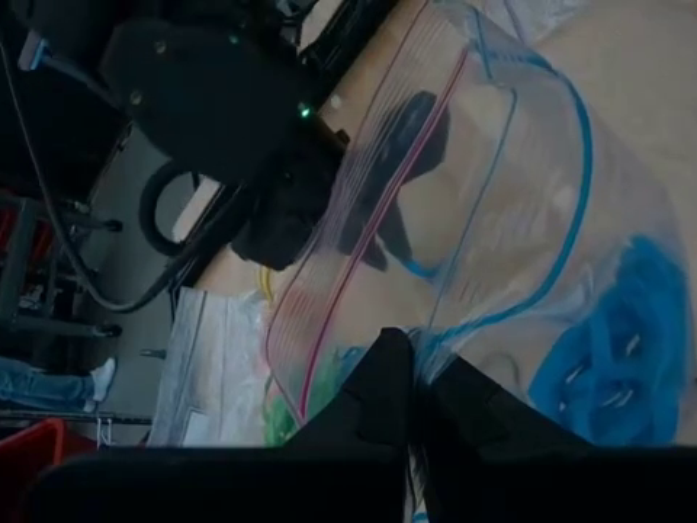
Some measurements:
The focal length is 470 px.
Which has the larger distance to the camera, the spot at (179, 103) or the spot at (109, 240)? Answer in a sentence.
The spot at (109, 240) is further.
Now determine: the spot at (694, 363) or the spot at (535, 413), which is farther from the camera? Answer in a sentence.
That's the spot at (694, 363).
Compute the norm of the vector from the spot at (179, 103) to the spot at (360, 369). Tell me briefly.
approx 168 millimeters
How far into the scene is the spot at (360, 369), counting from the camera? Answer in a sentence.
The spot at (360, 369) sits about 82 millimeters away.
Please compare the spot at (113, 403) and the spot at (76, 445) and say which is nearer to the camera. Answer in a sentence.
Pretty sure it's the spot at (76, 445).
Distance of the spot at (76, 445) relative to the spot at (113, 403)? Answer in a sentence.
It comes to 2029 millimeters.
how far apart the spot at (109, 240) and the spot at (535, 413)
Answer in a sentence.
They're about 4392 millimeters apart.
